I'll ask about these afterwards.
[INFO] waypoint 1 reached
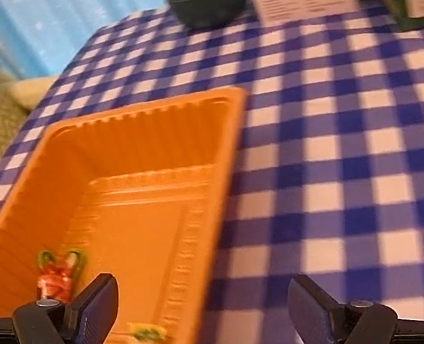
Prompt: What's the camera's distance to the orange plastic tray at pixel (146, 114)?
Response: approx. 39.4 cm

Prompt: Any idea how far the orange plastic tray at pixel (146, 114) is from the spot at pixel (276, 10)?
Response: approx. 26.9 cm

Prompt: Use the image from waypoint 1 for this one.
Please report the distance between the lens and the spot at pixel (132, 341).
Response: approx. 28.6 cm

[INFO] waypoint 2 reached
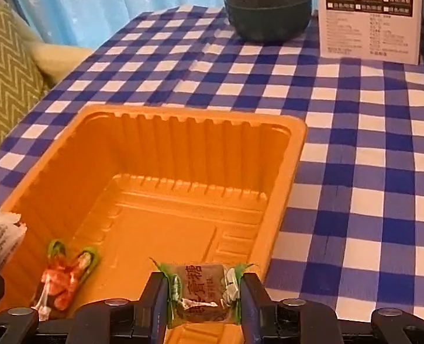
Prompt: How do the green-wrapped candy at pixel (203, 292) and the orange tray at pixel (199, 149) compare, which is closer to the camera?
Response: the green-wrapped candy

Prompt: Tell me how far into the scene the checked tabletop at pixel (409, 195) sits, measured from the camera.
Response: approx. 34.7 cm

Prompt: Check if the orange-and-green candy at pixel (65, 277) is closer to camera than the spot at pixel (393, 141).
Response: yes

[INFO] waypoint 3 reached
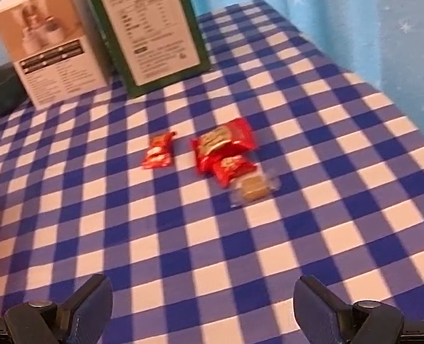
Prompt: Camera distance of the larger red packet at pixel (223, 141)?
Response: approx. 43.6 cm

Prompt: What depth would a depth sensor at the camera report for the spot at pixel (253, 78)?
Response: approx. 55.8 cm

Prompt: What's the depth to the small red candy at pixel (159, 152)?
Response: approx. 47.7 cm

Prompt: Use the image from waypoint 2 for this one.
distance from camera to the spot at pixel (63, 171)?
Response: approx. 36.9 cm

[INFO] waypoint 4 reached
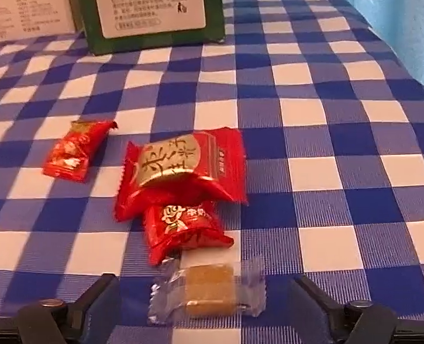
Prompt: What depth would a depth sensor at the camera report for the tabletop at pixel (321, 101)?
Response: approx. 28.8 cm

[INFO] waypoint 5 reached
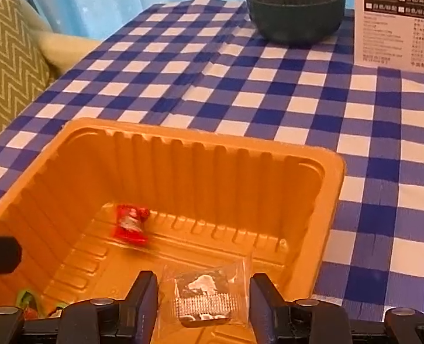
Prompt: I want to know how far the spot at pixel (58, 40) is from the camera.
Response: approx. 115.5 cm

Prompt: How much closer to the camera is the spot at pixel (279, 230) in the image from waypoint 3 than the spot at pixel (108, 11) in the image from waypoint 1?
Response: 69.8 cm

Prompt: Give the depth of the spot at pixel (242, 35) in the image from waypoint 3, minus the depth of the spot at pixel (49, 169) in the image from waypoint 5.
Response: 37.6 cm

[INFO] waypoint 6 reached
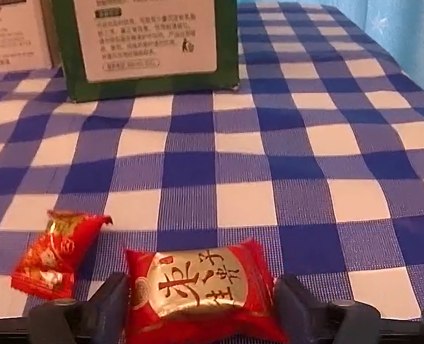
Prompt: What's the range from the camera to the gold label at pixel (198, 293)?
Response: approx. 12.7 cm

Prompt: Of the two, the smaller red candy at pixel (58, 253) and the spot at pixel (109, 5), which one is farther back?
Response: the spot at pixel (109, 5)

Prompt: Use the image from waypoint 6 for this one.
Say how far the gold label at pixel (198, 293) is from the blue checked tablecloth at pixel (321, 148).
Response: approx. 14.5 cm

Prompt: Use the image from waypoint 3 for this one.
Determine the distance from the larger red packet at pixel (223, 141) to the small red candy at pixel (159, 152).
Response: approx. 8.1 cm

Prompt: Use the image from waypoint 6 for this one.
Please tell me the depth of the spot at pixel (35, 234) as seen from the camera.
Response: approx. 20.1 cm

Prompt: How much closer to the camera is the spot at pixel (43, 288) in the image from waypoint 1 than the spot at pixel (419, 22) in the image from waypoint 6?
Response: 22.2 cm

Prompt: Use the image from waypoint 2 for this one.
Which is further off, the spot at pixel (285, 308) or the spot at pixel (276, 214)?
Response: the spot at pixel (276, 214)

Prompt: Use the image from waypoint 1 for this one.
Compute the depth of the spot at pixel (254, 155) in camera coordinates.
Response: approx. 39.6 cm

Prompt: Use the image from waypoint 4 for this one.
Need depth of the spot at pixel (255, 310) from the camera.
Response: approx. 17.4 cm

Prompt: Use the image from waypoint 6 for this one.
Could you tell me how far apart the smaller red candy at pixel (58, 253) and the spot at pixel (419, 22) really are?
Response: approx. 57.8 cm

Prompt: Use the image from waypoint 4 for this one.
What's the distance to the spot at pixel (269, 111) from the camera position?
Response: approx. 28.1 cm

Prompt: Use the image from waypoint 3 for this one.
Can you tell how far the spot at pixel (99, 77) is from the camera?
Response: approx. 66.3 cm

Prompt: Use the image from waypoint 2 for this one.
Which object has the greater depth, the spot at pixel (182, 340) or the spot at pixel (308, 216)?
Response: the spot at pixel (308, 216)

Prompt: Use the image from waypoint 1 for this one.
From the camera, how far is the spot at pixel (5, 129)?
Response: approx. 118.2 cm

